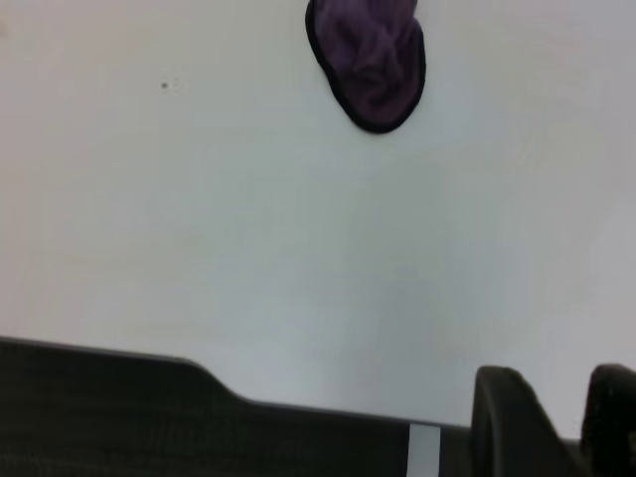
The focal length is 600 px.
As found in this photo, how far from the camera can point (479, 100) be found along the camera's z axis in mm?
563

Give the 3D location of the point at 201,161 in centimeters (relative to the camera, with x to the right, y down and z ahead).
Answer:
(-9.8, -7.3, 53.4)

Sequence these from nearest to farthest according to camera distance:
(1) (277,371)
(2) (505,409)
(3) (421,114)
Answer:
1. (2) (505,409)
2. (1) (277,371)
3. (3) (421,114)

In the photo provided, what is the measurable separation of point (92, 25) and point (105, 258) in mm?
239

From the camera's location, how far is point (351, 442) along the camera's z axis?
1.269 metres

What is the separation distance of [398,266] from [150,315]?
20.6 centimetres

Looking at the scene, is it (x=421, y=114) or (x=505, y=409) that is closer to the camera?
(x=505, y=409)

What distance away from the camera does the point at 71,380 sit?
53.70 inches

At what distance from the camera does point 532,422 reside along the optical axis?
9.9cm

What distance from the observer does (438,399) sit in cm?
46.4

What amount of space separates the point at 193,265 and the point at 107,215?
0.088m

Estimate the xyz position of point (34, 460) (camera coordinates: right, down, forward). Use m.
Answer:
(-0.601, 0.470, 1.319)

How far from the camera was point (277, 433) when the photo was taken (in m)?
1.331

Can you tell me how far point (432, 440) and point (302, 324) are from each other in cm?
16.6

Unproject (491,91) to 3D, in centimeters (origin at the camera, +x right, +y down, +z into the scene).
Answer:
(16.6, -14.1, 56.7)

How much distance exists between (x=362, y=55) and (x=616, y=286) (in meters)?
0.296

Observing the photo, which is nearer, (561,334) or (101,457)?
(561,334)

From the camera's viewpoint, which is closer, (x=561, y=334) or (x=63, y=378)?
(x=561, y=334)

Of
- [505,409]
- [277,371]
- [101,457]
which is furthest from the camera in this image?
[101,457]

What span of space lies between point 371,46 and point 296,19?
8.5 centimetres

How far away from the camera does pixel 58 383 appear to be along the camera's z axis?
1.361m

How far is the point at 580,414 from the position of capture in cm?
46.3

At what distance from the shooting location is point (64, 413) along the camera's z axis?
4.413 ft
